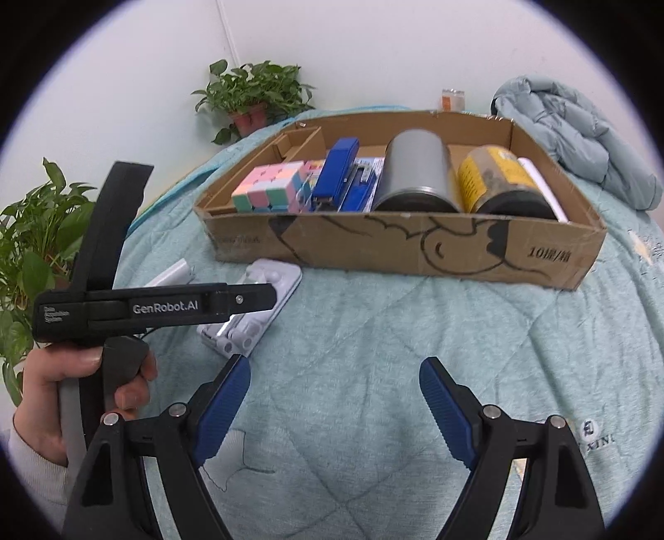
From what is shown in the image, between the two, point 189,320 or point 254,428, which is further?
point 254,428

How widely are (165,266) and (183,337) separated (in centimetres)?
16.5

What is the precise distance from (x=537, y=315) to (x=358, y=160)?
30.9 cm

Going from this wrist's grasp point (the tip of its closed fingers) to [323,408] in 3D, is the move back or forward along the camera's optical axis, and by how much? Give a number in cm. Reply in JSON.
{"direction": "forward", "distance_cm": 3.8}

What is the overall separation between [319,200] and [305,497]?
24.3 cm

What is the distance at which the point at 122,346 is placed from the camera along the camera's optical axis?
112mm

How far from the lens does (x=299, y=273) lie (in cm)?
25.1

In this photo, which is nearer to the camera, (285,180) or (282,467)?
(282,467)

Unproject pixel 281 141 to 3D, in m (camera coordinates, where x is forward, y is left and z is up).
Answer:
(0.424, 0.099, 0.273)

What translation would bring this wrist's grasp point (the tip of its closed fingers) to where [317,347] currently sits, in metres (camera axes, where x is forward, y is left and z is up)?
(0.076, 0.015, -0.013)

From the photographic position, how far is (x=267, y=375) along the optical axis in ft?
0.642

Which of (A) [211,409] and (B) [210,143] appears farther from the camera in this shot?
(B) [210,143]

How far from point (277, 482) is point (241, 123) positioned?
43.67 inches

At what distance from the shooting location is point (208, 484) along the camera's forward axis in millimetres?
130

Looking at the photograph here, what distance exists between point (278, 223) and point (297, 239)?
0.024 metres

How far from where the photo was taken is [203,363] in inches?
8.36

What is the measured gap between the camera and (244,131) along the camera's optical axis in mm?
869

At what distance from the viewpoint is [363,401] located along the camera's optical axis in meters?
0.164

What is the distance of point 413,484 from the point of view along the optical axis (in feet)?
0.386

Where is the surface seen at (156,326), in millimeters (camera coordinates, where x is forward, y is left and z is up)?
(111, 95, -22)

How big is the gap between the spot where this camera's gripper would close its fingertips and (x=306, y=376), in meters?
0.072

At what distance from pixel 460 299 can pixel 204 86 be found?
3.819 feet

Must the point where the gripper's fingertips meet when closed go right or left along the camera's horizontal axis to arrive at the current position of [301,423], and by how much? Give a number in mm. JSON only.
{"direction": "left", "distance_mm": 25}

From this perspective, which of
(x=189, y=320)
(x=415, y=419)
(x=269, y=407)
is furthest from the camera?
(x=269, y=407)

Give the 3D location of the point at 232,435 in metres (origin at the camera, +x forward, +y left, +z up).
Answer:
(0.160, 0.078, -0.114)

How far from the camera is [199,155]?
825 mm

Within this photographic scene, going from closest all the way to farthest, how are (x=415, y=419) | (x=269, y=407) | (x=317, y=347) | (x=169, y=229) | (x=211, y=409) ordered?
1. (x=211, y=409)
2. (x=415, y=419)
3. (x=269, y=407)
4. (x=317, y=347)
5. (x=169, y=229)
